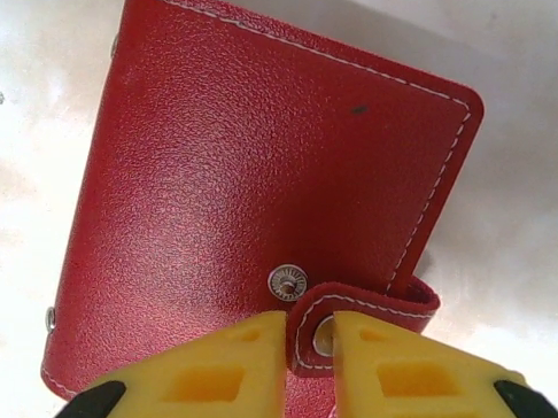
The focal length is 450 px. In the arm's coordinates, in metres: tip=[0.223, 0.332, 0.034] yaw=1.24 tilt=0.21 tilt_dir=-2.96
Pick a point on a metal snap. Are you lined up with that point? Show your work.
Metal snap: at (288, 280)
Where the gripper would land: (310, 332)
Error right in the picture ≈ -0.005 m
Error up in the picture ≈ 0.009 m
Picture right, in the arm's axes = (cos(yaw), sin(yaw)) = (cos(1.24), sin(1.24)) = (0.325, 0.946)
Picture up, in the arm's axes = (-sin(yaw), cos(yaw)) = (-0.946, 0.325)
Move = error right × picture right + error up × picture up = -0.005 × (0.325, 0.946) + 0.009 × (-0.946, 0.325) = (-0.010, -0.002) m
New position = tip + move = (0.223, 0.332) + (-0.010, -0.002) = (0.213, 0.330) m
Length of the move = √((-0.010)² + (-0.002)²) = 0.010 m
Lined up (within 0.02 m)? 0.010 < 0.02, so yes
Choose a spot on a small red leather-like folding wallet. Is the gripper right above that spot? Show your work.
Small red leather-like folding wallet: at (273, 168)
Where the gripper would land: (310, 332)
Error right in the picture ≈ -0.008 m
Error up in the picture ≈ 0.034 m
Picture right, in the arm's axes = (cos(yaw), sin(yaw)) = (cos(1.24), sin(1.24)) = (0.325, 0.946)
Picture up, in the arm's axes = (-sin(yaw), cos(yaw)) = (-0.946, 0.325)
Move = error right × picture right + error up × picture up = -0.008 × (0.325, 0.946) + 0.034 × (-0.946, 0.325) = (-0.035, 0.003) m
New position = tip + move = (0.223, 0.332) + (-0.035, 0.003) = (0.188, 0.335) m
Length of the move = √((-0.035)² + 0.003²) = 0.035 m
Lined up (within 0.02 m)? 0.035 ≥ 0.02, so no
